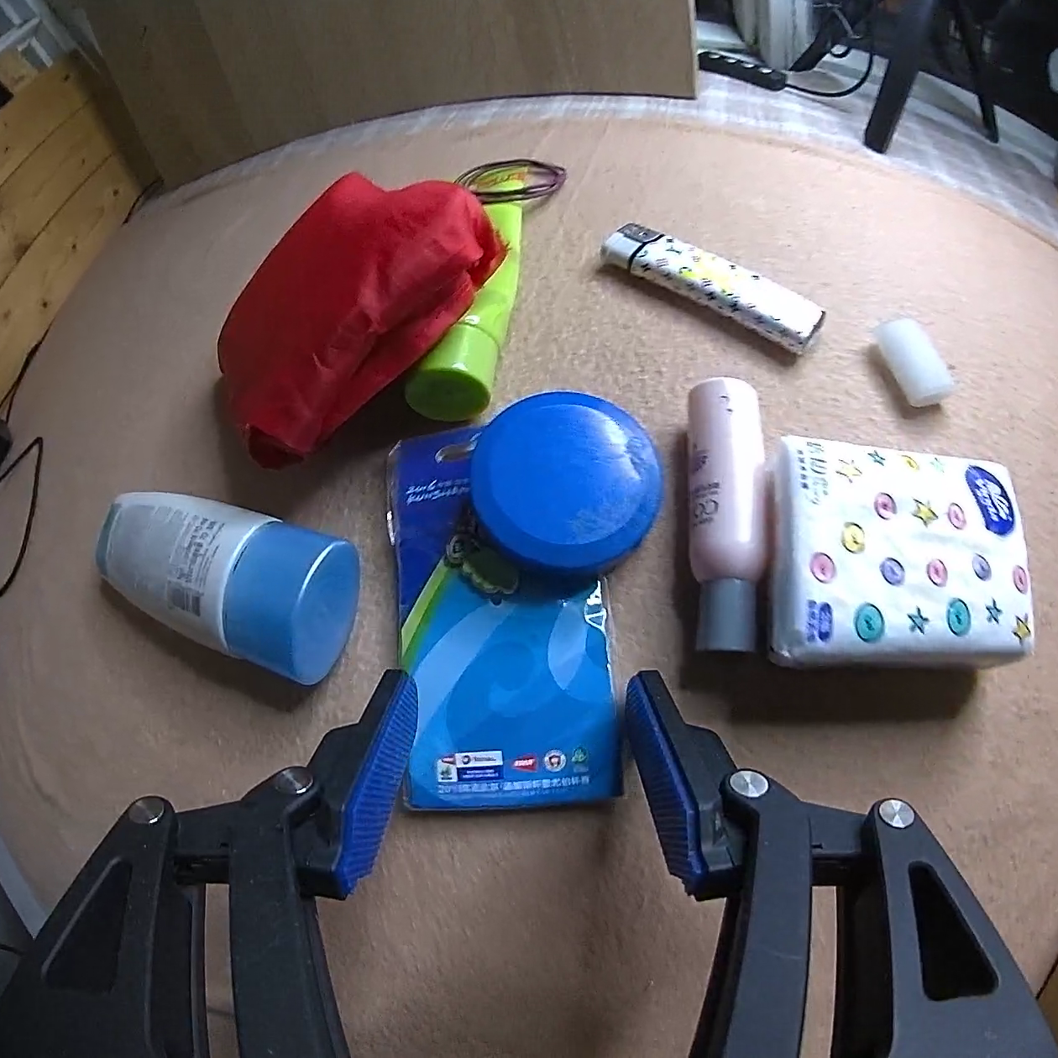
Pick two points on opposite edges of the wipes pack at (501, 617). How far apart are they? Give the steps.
True span ≈ 5.4 cm
Opposite edges: (400, 623), (606, 611)
Span in pixels = √((606 − 400)² + (623 − 611)²) = 206 px
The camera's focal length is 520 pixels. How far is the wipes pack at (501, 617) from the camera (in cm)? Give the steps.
Depth = focal length × true span / span in pixels = 520 × 5.4 / 206 = 13.6 cm
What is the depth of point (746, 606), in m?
0.112
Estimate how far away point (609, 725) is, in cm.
12.1
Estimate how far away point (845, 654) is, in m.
0.093
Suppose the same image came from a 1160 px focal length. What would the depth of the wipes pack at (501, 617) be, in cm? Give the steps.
Depth = focal length × true span / span in pixels = 1160 × 5.4 / 206 = 30.4 cm
